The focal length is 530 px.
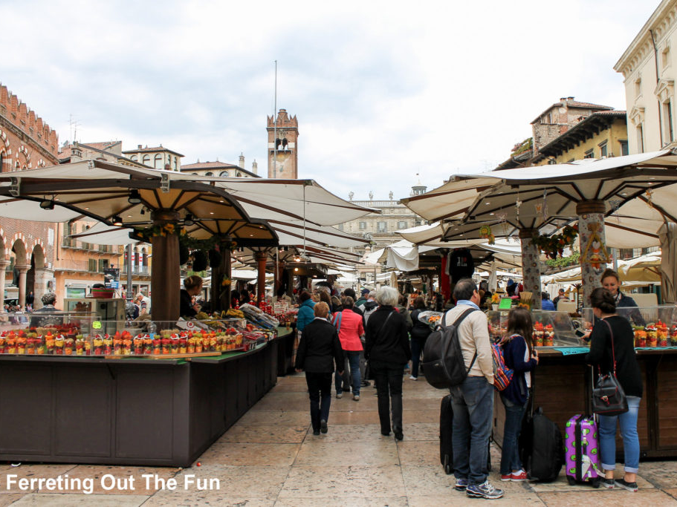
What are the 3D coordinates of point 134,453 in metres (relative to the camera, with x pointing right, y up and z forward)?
(-1.91, -1.87, 5.02)

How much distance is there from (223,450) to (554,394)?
3348mm

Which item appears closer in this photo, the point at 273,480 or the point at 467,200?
the point at 273,480

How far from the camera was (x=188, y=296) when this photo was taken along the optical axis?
7.67m

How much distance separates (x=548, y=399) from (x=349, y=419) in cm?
273

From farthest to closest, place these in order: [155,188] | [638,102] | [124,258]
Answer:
[124,258], [638,102], [155,188]

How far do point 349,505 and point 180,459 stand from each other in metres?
1.79

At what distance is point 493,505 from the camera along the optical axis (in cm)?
401

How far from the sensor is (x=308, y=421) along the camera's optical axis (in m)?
6.72

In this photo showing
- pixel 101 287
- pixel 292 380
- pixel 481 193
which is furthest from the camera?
pixel 292 380

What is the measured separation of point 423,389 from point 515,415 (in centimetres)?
440

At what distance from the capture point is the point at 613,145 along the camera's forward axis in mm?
26270

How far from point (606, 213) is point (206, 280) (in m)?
17.0

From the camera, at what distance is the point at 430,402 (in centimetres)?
765

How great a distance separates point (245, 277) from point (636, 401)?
56.1 ft

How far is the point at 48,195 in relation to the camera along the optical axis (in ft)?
21.7

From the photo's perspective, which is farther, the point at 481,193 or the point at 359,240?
the point at 359,240

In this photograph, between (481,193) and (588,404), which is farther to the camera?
(481,193)

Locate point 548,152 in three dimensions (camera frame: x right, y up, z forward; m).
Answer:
(12.85, 6.17, 32.03)

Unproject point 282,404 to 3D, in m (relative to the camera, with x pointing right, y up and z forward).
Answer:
(-0.83, -2.22, 7.81)

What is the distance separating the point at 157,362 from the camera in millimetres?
4899

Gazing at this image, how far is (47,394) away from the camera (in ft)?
17.0

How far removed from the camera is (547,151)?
31.9 metres
